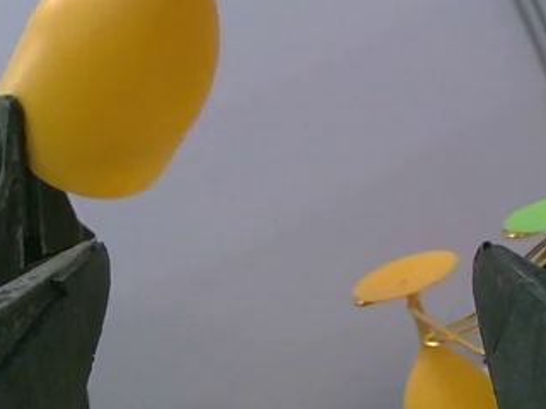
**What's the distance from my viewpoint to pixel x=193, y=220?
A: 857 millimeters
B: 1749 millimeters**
A

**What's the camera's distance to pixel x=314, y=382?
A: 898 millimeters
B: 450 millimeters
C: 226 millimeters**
A

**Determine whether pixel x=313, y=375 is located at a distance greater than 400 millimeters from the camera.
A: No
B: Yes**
B

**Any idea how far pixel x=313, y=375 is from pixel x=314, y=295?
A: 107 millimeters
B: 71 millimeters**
A

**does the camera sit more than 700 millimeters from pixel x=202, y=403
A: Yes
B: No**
A

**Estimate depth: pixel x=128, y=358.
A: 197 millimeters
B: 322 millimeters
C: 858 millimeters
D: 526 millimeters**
C

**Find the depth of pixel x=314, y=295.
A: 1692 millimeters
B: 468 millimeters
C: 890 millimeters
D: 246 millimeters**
C

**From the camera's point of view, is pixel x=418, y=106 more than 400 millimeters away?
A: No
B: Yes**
B

